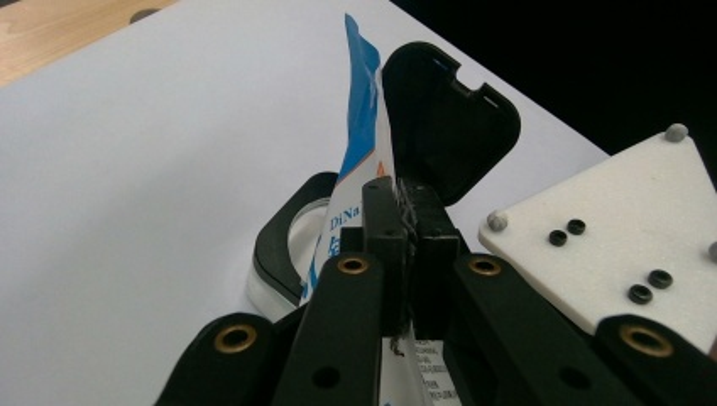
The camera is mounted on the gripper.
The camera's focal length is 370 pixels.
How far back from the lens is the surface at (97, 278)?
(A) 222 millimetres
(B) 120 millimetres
(A)
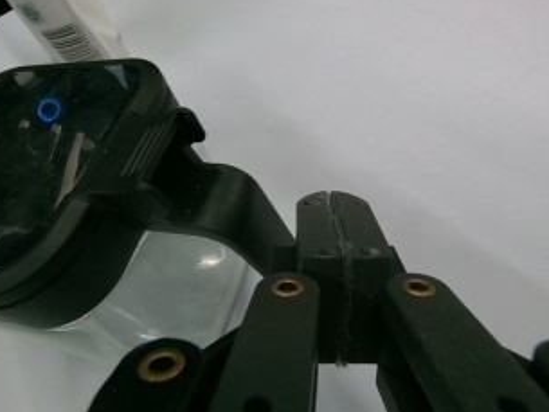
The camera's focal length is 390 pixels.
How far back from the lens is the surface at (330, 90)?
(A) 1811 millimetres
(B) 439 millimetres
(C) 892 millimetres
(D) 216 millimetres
(D)
